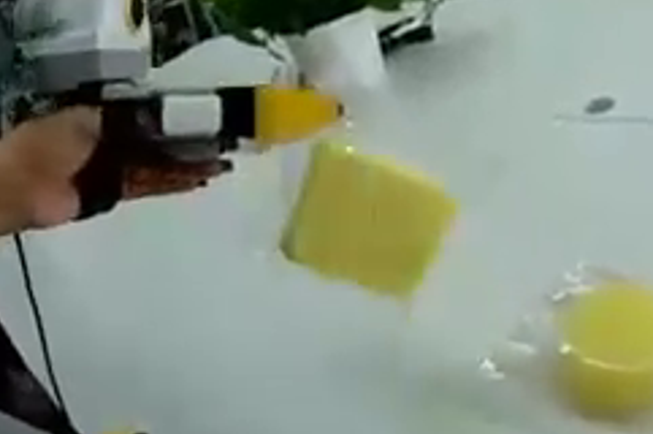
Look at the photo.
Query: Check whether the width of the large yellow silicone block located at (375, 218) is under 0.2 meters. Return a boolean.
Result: True
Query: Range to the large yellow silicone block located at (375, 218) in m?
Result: 0.321
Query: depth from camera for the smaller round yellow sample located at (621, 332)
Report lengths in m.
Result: 0.312
